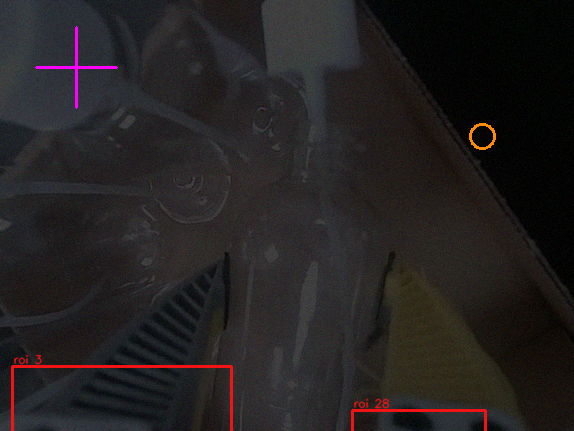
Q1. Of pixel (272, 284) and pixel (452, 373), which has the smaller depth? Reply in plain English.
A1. It looks like pixel (452, 373) is nearer.

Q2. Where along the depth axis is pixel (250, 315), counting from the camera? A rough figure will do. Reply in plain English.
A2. About 12 cm from the camera.

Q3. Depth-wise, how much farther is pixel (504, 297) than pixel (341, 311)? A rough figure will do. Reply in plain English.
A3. Something like 4 cm.

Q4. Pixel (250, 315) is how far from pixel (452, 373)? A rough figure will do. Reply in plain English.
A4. Straight line: 5 cm.

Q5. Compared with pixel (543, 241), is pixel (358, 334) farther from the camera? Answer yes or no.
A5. No.

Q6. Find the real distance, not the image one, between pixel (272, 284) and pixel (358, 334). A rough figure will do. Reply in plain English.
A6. Best guess: 3 cm.

